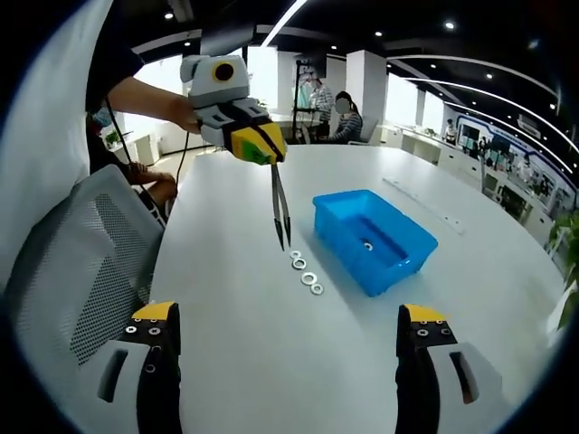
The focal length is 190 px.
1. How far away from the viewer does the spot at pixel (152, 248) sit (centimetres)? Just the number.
26.1
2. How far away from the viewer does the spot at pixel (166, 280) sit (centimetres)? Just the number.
20.5
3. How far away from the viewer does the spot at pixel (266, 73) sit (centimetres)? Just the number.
324.6
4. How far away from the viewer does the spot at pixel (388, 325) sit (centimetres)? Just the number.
16.5
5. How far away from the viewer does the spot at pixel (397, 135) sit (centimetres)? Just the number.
255.9
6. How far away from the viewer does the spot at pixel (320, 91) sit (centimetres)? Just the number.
207.8
